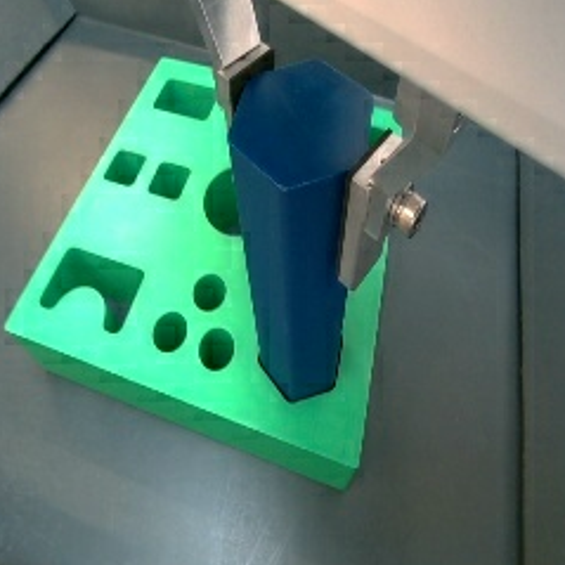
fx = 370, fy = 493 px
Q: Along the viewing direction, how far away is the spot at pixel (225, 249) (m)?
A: 0.259 metres
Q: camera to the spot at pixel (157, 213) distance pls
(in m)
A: 0.272 metres
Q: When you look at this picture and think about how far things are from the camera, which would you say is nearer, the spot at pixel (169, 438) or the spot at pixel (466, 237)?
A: the spot at pixel (169, 438)
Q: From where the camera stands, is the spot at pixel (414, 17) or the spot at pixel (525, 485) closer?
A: the spot at pixel (414, 17)
